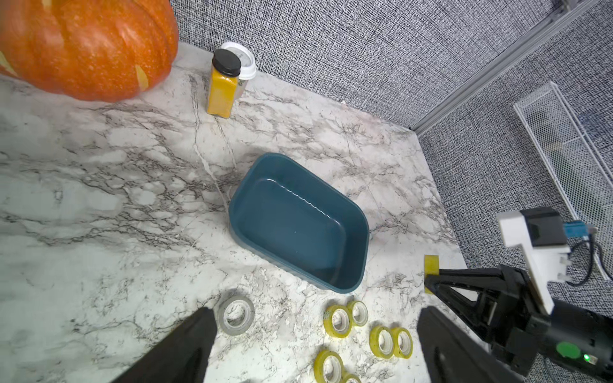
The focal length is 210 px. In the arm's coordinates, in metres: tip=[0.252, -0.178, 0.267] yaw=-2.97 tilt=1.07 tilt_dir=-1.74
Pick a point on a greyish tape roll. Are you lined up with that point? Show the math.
Greyish tape roll: at (236, 314)
Going straight down, the gripper lands at: (214, 320)
Error right in the image ≈ 0.028 m
Error up in the image ≈ 0.007 m
Image right, in the arm's axes = (cos(yaw), sin(yaw)) = (cos(-2.97), sin(-2.97)) = (-0.985, -0.171)
Image up, in the arm's axes = (-sin(yaw), cos(yaw)) = (0.171, -0.985)
Move = error right × image right + error up × image up = 0.028 × (-0.985, -0.171) + 0.007 × (0.171, -0.985) = (-0.026, -0.012) m
Target = tip + move = (0.252, -0.178) + (-0.026, -0.012) = (0.226, -0.190) m
Length of the move = √((-0.026)² + (-0.012)²) = 0.029 m
Lined up (within 0.02 m)? 0.029 ≥ 0.02, so no
